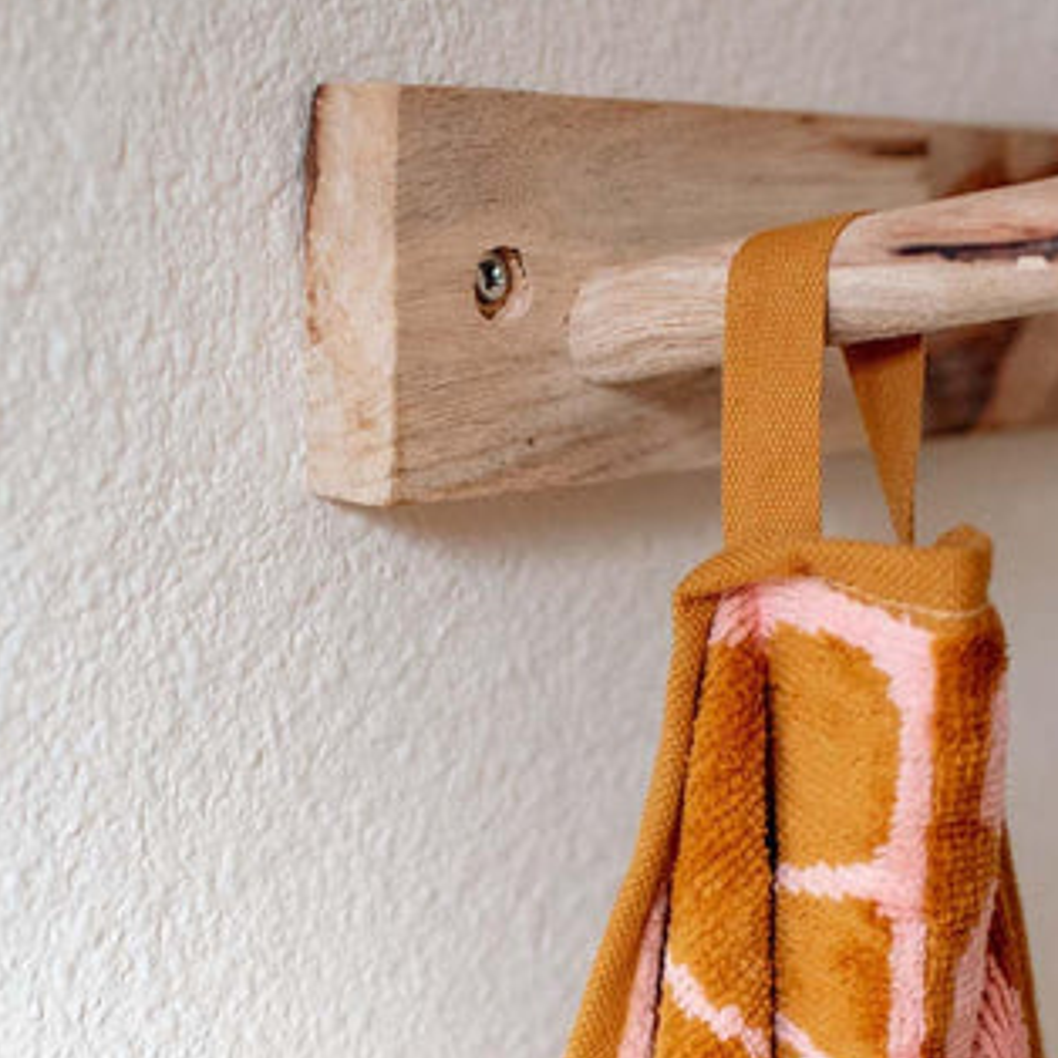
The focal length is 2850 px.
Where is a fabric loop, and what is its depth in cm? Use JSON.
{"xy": [796, 392], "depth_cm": 46.1}
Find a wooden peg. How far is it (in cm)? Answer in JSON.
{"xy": [918, 267], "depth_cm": 44.8}
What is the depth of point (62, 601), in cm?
47.9
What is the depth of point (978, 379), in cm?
61.4
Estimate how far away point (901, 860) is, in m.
0.46
